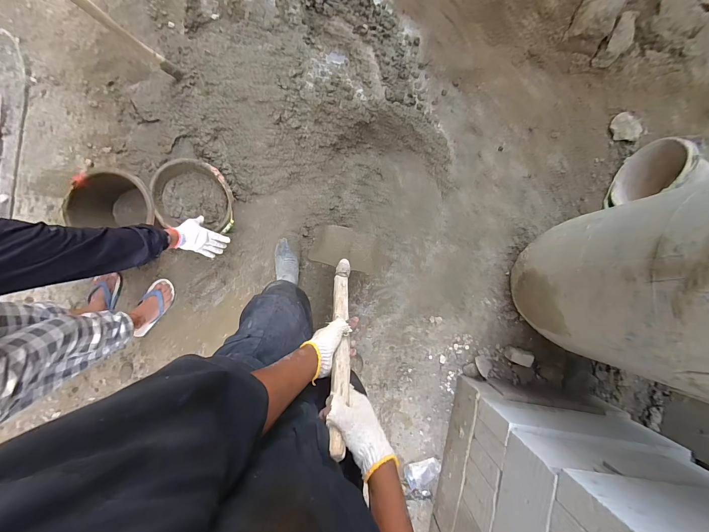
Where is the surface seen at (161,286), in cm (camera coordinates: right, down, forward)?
(-78.3, 8.3, 123.8)

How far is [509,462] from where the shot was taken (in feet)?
2.957

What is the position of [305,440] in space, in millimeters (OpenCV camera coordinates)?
(-72, 261, 455)

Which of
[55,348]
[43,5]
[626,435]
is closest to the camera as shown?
[55,348]

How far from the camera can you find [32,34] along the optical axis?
1230 millimetres

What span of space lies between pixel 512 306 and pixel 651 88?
117.8 cm

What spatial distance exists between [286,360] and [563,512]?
75.2 cm

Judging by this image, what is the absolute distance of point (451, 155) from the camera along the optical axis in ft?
4.266

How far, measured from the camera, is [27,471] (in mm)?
137

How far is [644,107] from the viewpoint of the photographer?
134.2 centimetres

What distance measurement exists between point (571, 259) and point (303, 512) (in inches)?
34.88

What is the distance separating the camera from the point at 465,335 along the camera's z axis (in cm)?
129.5

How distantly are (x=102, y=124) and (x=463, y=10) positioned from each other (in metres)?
1.588

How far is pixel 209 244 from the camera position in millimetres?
1024

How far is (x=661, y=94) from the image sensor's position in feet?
4.435

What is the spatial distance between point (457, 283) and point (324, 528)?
3.640ft

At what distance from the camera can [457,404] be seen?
126.9 centimetres

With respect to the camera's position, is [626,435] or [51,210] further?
[51,210]

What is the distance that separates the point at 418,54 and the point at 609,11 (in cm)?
73.4

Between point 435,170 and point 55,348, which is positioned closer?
point 55,348

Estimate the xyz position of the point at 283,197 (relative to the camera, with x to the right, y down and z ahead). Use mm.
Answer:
(-298, -285, 1276)

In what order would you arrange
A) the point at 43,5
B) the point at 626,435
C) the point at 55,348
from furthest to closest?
the point at 43,5
the point at 626,435
the point at 55,348
